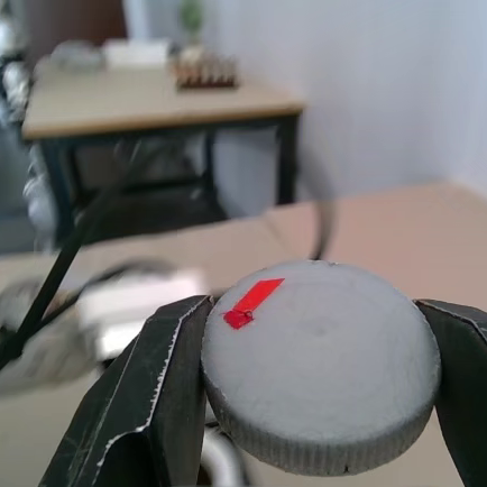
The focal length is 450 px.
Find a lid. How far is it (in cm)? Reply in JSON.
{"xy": [318, 364], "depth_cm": 8.4}
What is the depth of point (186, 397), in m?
0.07
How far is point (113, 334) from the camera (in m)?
0.18
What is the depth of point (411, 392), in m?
0.08
